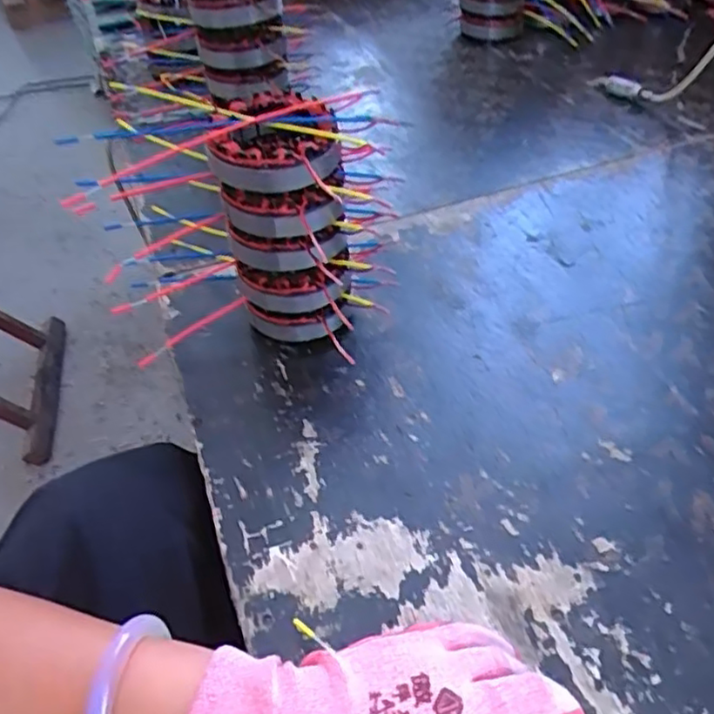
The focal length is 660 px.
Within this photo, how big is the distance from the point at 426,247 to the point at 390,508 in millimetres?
266

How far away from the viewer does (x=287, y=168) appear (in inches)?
15.71

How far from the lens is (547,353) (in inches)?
19.94

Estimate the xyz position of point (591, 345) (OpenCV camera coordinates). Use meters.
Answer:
(0.181, -0.009, 0.507)

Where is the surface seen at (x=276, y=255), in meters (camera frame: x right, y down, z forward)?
(-0.055, -0.070, 0.450)

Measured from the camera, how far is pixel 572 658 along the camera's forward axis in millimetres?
352

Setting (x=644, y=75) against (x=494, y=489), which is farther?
(x=644, y=75)

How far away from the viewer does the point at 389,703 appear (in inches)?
10.26

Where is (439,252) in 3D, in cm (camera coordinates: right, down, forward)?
(7.4, -9.4, 58.7)

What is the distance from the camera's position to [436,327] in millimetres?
523

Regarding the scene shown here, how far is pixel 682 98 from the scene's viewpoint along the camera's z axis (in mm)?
754

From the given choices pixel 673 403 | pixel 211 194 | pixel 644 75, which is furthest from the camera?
pixel 644 75

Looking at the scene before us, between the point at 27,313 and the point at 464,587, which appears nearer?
the point at 464,587

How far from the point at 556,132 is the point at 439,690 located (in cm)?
63.5

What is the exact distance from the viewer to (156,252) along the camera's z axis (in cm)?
55.9

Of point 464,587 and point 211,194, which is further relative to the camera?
point 211,194

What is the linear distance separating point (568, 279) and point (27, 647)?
465mm

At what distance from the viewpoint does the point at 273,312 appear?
49.6cm

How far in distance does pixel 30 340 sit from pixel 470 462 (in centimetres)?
117.3

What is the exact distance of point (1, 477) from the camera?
117.0 cm

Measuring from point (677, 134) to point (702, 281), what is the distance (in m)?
0.24

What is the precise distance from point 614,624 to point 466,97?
623 mm

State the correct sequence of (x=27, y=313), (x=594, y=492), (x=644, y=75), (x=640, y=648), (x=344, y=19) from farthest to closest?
(x=27, y=313), (x=344, y=19), (x=644, y=75), (x=594, y=492), (x=640, y=648)
